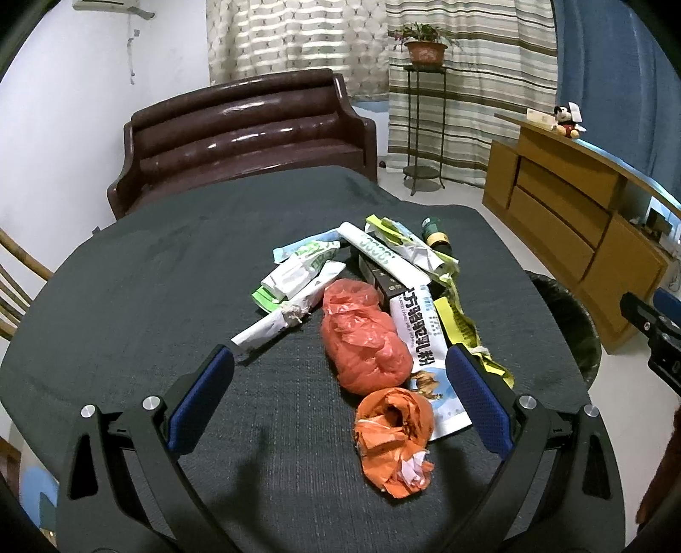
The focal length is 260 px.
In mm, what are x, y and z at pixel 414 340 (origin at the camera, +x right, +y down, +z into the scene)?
(43, 38, 148)

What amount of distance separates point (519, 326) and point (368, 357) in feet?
0.423

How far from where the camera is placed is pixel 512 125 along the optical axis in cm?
135.7

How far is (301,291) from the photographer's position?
196 mm

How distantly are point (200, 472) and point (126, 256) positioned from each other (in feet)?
1.084

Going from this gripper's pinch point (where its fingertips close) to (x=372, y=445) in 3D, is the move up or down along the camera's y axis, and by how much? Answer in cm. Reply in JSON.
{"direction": "down", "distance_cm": 3.8}

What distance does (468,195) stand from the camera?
69.33 inches

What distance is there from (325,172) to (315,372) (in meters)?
0.440

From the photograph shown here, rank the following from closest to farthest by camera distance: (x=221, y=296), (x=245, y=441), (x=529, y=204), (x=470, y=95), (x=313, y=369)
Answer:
(x=245, y=441), (x=313, y=369), (x=221, y=296), (x=529, y=204), (x=470, y=95)

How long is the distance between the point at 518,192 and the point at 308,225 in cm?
142.9

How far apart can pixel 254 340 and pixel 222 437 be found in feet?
0.228

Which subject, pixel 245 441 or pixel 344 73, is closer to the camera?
pixel 245 441

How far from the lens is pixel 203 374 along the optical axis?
0.081 m

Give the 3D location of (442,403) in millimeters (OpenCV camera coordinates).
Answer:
(55, 70, 124)

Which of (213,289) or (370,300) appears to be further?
(213,289)

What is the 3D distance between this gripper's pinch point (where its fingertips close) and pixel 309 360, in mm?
45

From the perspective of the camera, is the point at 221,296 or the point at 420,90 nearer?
the point at 221,296

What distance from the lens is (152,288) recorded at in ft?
0.756

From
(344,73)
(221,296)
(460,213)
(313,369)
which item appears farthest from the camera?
(344,73)

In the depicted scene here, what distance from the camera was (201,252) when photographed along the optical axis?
276 millimetres

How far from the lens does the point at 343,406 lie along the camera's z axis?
13.9 cm

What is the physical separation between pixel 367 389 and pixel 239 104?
221.1 cm

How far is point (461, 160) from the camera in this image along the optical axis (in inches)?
70.59

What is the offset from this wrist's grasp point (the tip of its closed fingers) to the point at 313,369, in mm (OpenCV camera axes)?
(-18, 25, 29)

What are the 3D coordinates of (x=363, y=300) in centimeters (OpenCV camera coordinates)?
(1.4, 1.5, 16.4)

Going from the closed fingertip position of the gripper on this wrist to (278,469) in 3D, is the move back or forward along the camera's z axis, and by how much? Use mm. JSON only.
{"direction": "back", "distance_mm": 22}

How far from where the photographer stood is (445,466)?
4.06 inches
